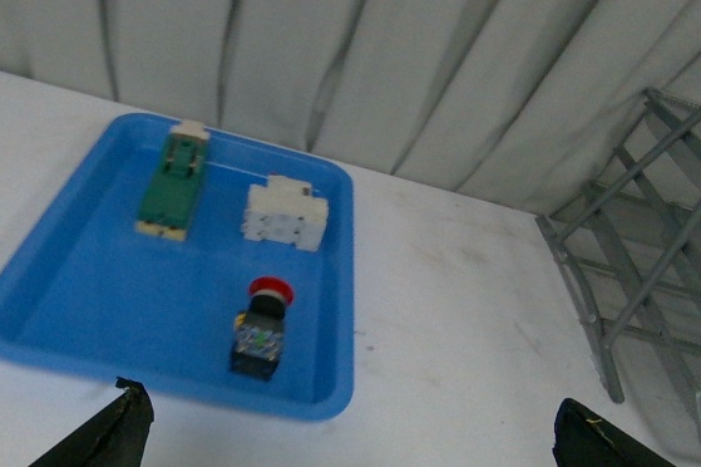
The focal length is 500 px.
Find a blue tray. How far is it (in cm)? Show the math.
Location: (87, 315)
Edge pixels: (32, 229), (352, 293)
Span in pixels = sqrt((352 - 32)**2 + (293 - 229)**2) = 326 px
Actual span ~ 25.9 cm
Distance from the camera = focal length * actual span / span in pixels = 500 * 25.9 / 326 = 39.7 cm
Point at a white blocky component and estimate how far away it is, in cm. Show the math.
Location: (284, 212)
Edge pixels: (247, 204), (326, 219)
Span in pixels = sqrt((326 - 247)**2 + (219 - 204)**2) = 80 px
Actual span ~ 7.6 cm
Distance from the camera = focal length * actual span / span in pixels = 500 * 7.6 / 80 = 47.5 cm
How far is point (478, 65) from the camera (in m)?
0.506
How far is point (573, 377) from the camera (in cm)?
47.3
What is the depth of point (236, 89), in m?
0.553
